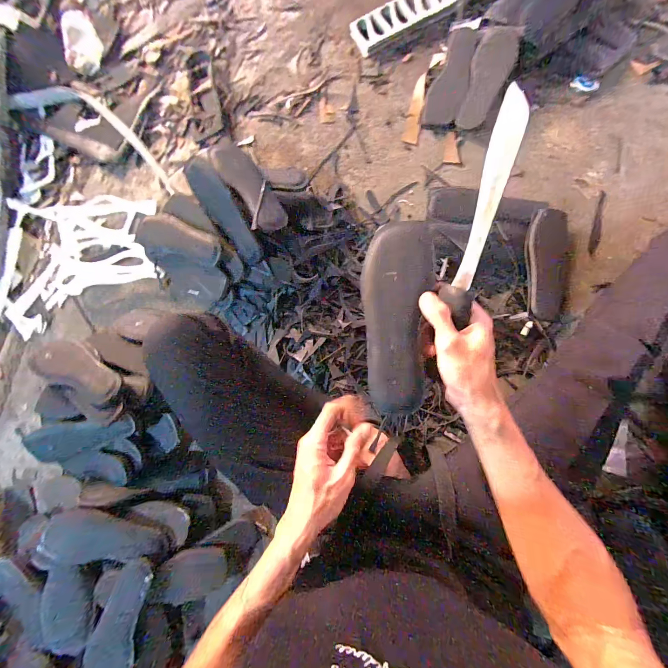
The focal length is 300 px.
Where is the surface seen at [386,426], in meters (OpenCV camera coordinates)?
(0.092, 0.161, 0.521)

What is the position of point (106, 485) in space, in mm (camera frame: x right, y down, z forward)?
(-479, 319, 626)

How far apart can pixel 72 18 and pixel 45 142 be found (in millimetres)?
386

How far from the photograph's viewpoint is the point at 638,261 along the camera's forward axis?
58.8cm

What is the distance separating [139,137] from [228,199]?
1.428 ft

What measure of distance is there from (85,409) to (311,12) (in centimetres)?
111.2

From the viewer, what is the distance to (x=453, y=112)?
0.707 m

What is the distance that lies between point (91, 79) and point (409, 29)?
2.930 ft

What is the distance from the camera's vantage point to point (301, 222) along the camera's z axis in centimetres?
67.2

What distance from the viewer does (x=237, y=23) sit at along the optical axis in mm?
830

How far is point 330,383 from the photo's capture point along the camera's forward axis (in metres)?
0.643

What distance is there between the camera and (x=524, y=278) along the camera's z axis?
62.2 cm

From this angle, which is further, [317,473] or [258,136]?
[258,136]

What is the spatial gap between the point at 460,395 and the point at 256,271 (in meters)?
0.504

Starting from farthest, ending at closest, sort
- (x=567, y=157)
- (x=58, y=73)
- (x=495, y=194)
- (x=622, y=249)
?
1. (x=58, y=73)
2. (x=567, y=157)
3. (x=622, y=249)
4. (x=495, y=194)

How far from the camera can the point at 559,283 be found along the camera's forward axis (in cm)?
63.4

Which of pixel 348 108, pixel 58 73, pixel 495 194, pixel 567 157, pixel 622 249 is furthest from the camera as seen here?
pixel 58 73

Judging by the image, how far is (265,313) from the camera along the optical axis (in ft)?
2.233

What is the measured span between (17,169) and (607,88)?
4.978ft

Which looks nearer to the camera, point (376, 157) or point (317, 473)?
point (317, 473)

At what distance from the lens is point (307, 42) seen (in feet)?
2.542

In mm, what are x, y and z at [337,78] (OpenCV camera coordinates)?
(8, -658, 768)

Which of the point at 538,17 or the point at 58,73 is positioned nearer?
the point at 538,17
